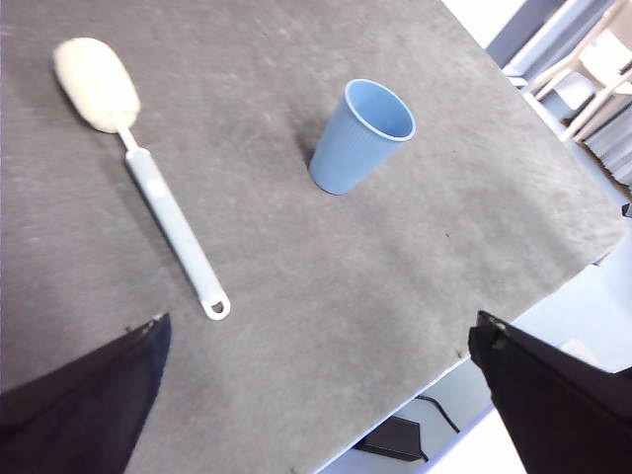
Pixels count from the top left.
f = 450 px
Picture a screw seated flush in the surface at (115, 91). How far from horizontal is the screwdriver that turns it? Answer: 57 degrees
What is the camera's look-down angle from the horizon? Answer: 46 degrees
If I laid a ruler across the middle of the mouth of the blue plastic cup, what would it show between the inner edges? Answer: 8 cm
